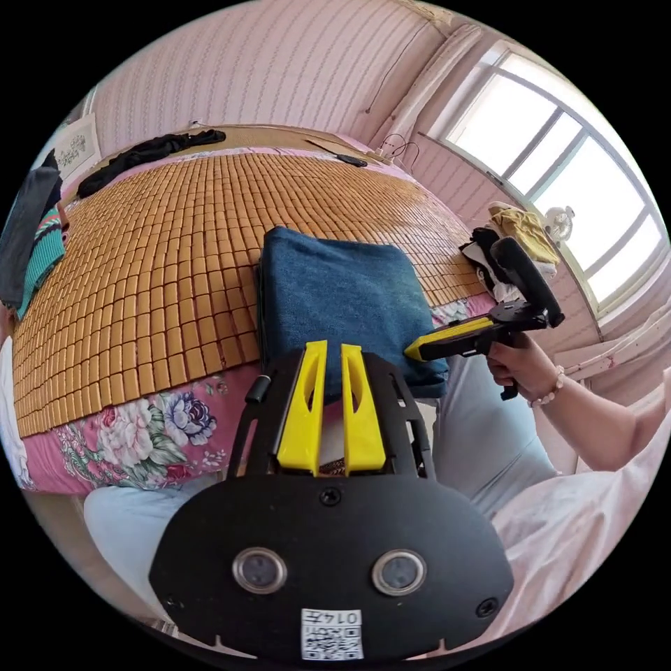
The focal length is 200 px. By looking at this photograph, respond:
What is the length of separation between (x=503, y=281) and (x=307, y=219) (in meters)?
0.779

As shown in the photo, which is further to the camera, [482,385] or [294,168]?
[294,168]

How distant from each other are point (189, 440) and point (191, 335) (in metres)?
0.155

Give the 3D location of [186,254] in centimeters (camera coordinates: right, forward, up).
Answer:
(-29.9, 30.0, 17.6)

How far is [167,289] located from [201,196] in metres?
0.364

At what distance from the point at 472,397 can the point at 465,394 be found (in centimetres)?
1.6

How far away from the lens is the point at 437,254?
2.043ft

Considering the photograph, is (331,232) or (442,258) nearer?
(331,232)

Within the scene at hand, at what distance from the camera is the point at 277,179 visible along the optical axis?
1.727 ft

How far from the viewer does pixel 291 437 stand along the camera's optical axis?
0.222 feet

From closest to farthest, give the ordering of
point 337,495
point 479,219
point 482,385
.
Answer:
point 337,495
point 482,385
point 479,219

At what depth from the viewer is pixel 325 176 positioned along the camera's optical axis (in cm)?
64.9

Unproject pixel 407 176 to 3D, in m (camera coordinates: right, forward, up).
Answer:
(0.552, 1.148, 1.294)

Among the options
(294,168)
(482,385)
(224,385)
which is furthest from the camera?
(294,168)

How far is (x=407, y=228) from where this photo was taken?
0.637 meters

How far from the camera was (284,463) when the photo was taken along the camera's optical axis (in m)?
0.060

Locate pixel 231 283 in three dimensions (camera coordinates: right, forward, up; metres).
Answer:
(-0.187, 0.309, 0.104)

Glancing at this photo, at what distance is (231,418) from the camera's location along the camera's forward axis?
0.236 meters

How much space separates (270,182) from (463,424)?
85.2cm

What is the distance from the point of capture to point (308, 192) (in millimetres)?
540

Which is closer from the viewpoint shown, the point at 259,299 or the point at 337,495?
the point at 337,495

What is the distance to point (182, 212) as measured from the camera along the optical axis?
1.125 ft

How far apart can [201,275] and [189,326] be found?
103mm
